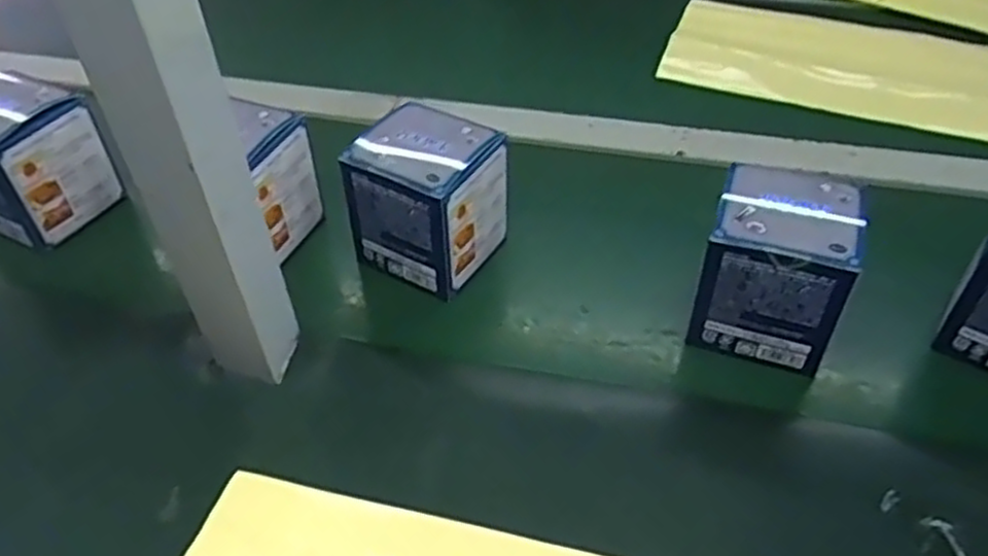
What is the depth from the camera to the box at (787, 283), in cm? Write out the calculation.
Opposite edges: (809, 172), (759, 363)
True span across the line of sight ≈ 12.1 cm
Span in the image = sqrt((809 - 759)^2 + (363 - 172)^2) = 197 px
Focal length ≈ 760 px
Depth = focal length * true span / span in the image = 760 * 12.1 / 197 = 46.7 cm
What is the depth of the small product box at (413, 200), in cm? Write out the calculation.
Opposite edges: (423, 105), (423, 289)
True span across the line of sight ≈ 12.6 cm
Span in the image = 289 - 105 = 184 px
Depth = focal length * true span / span in the image = 760 * 12.6 / 184 = 52.0 cm
